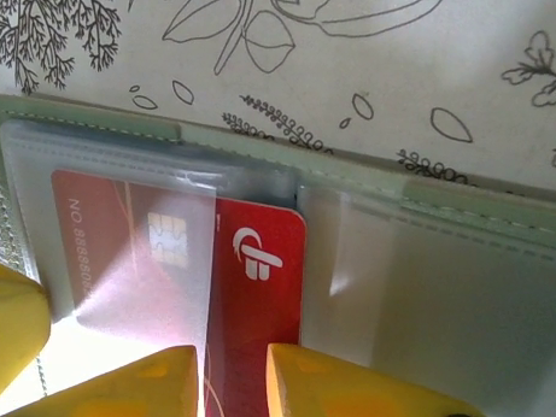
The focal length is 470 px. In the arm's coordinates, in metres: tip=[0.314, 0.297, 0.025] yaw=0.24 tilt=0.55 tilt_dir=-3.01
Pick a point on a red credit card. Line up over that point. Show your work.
Red credit card: pixel (255, 260)
Going straight down, the gripper lands at: (243, 356)
Offset right in the image: about 0.003 m
Offset up in the image: about 0.023 m
Image right, in the arm's axes = (cos(yaw), sin(yaw)) = (cos(0.24), sin(0.24)) = (0.971, 0.238)
Image up, in the arm's axes = (-sin(yaw), cos(yaw)) = (-0.238, 0.971)
Move = offset right * image right + offset up * image up = 0.003 * (0.971, 0.238) + 0.023 * (-0.238, 0.971) = (-0.003, 0.023) m
Goal = tip + move = (0.314, 0.297) + (-0.003, 0.023) = (0.311, 0.320) m
Length of the move = sqrt((-0.003)^2 + 0.023^2) = 0.023 m
Lined up to begin with (within 0.02 m)? 0.023 >= 0.02, so no
